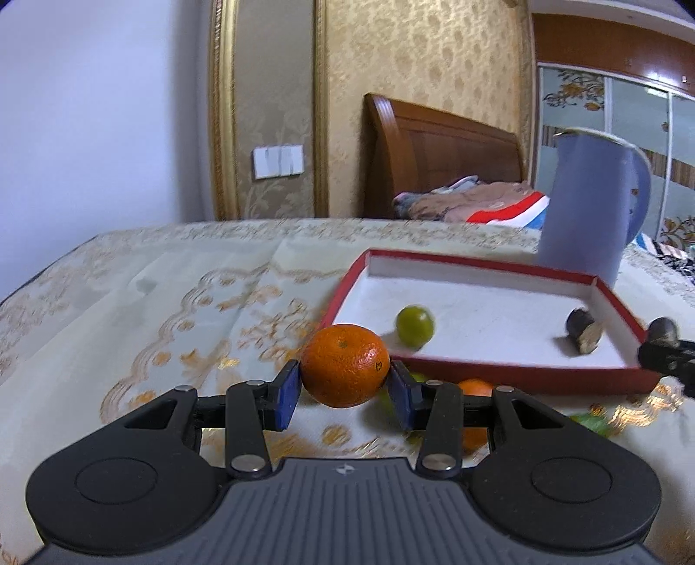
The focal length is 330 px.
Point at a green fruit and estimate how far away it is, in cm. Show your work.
Pixel: (413, 320)
Edges: (401, 310), (427, 341)
Size in the image = √((427 - 401)² + (341 - 310)²) = 40 px
Actual size ≈ 3.5 cm
Depth = focal length · actual size / size in the image = 330 · 3.5 / 40 = 28.9 cm
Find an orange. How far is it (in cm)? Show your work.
Pixel: (343, 363)
Edges: (300, 365), (388, 365)
Size in the image = 388 - 300 = 88 px
Actual size ≈ 3.9 cm
Depth = focal length · actual size / size in the image = 330 · 3.9 / 88 = 14.6 cm
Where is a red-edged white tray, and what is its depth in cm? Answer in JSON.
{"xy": [500, 316], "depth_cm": 31.7}
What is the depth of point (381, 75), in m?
1.128
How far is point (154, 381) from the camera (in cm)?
22.4
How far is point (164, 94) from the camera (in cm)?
67.9
